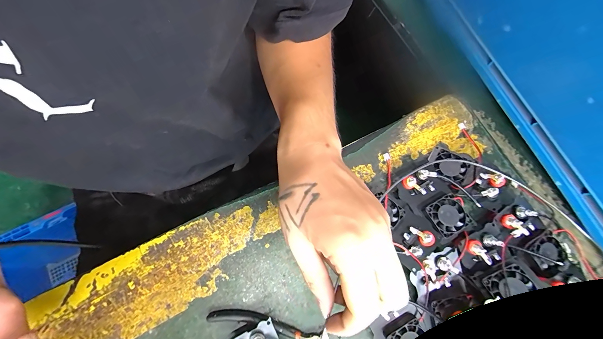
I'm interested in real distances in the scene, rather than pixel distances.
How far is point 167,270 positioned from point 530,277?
39.2 cm

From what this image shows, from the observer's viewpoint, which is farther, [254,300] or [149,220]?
[149,220]

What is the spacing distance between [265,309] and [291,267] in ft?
0.17

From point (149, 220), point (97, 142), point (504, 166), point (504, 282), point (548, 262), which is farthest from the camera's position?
point (149, 220)

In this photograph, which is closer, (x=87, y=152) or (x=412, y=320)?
(x=87, y=152)

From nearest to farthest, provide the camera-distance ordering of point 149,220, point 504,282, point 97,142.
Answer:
point 97,142 < point 504,282 < point 149,220

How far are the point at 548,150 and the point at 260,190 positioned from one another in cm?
36.6

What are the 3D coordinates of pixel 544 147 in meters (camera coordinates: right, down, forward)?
(0.308, -0.028, 0.326)

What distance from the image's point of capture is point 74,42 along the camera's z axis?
14.3 centimetres

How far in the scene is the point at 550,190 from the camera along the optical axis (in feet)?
1.10

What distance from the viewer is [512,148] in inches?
13.85

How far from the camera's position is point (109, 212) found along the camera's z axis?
418 millimetres

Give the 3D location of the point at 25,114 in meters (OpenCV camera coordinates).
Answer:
(-0.201, -0.040, 0.188)

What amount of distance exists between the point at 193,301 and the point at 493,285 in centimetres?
32.8

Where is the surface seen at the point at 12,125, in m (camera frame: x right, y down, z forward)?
(-0.212, -0.032, 0.189)

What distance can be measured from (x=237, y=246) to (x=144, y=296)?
115mm

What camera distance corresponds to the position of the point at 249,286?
0.30m

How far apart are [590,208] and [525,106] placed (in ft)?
0.46

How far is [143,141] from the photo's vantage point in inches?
10.36

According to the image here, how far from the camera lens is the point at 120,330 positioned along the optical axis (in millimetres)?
284

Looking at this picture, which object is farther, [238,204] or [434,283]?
[238,204]

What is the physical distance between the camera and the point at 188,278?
0.30m

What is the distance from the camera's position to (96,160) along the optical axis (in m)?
0.26
